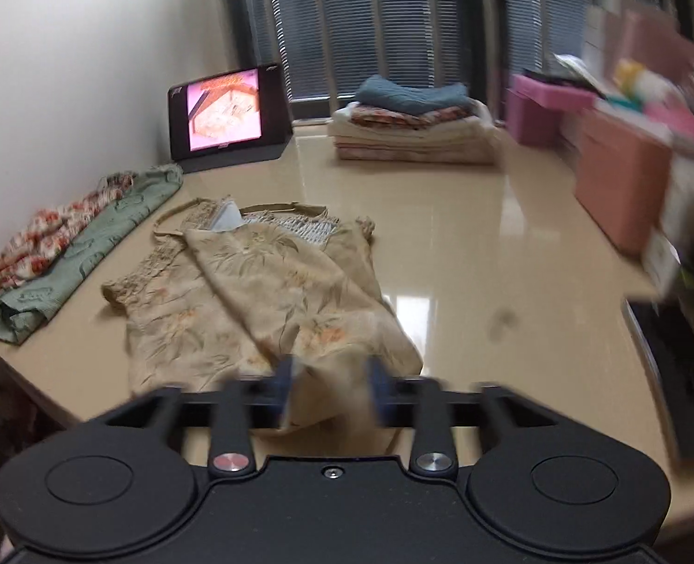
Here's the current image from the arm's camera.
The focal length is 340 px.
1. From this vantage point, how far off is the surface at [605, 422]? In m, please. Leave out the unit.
0.159
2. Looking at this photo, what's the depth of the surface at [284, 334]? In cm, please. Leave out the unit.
21.0
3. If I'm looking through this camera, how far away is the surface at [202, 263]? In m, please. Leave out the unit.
0.323
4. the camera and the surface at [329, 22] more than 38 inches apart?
Nope
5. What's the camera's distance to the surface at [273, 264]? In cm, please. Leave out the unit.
30.1
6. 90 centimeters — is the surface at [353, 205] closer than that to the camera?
Yep
